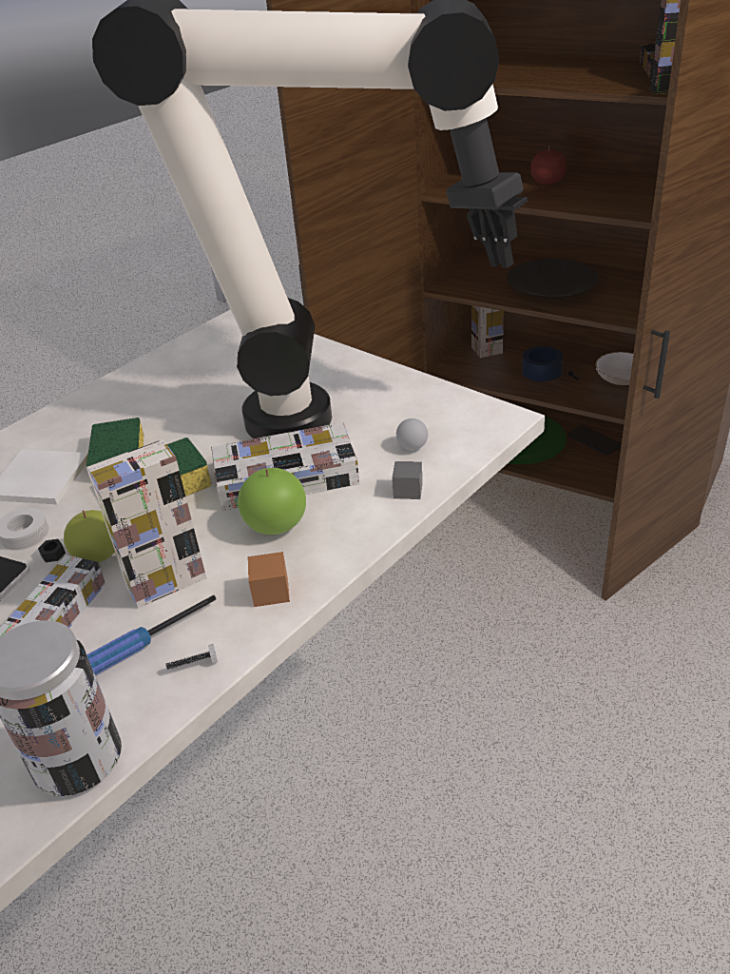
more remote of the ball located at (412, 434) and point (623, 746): point (623, 746)
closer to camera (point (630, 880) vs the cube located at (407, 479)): cube located at (407, 479)
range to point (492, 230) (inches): 41
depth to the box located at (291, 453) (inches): 44
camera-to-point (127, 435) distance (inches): 47
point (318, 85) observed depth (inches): 37
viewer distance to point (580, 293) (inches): 83
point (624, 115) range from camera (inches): 78
